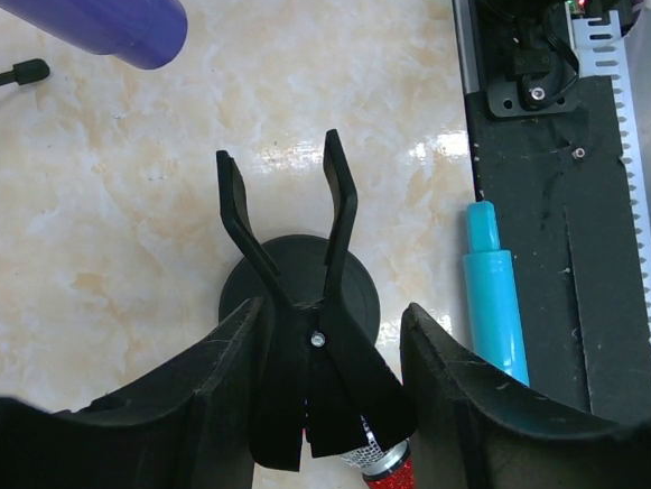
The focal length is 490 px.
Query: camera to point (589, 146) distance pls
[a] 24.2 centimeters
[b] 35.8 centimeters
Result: [b] 35.8 centimeters
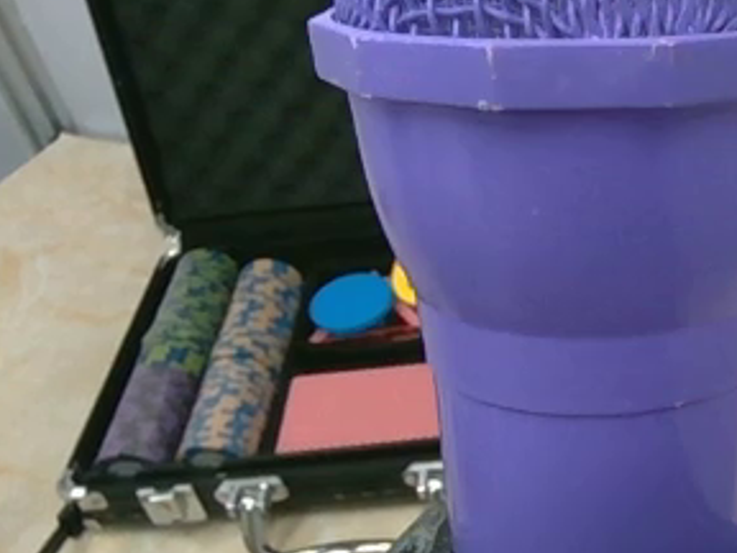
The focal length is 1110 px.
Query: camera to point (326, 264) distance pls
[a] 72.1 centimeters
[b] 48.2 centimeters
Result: [a] 72.1 centimeters
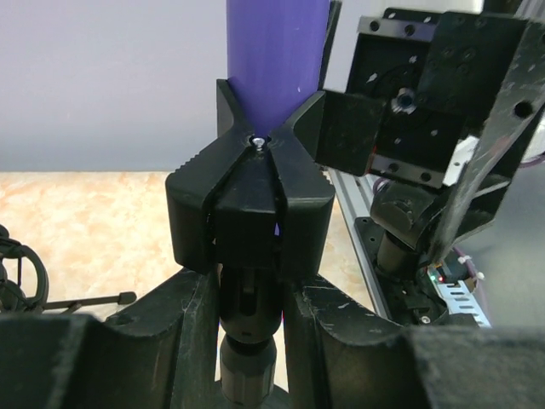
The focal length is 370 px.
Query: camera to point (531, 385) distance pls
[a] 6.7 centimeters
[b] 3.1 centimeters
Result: [b] 3.1 centimeters
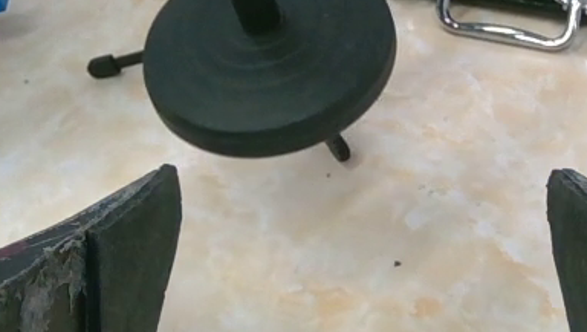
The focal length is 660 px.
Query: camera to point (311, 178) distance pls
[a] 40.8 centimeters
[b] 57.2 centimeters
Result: [a] 40.8 centimeters
